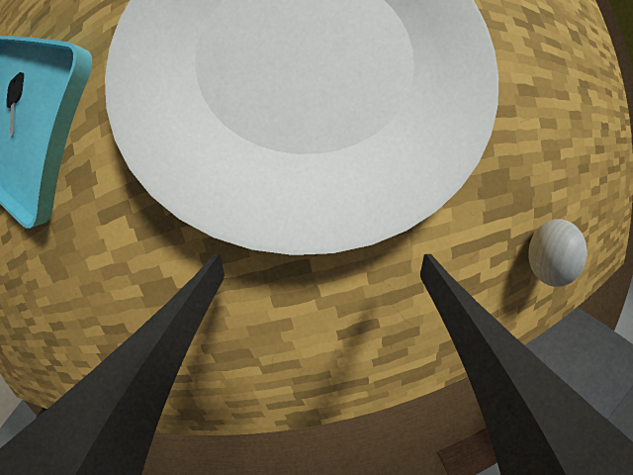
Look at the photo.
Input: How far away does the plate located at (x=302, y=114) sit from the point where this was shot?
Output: 0.114 m
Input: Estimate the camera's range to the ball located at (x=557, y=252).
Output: 0.115 m
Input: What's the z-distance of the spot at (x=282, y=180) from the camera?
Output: 0.116 m
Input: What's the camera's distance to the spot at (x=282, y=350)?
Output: 0.153 m
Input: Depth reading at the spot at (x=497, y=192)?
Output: 0.138 m
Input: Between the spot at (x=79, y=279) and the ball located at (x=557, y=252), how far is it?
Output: 0.325 m
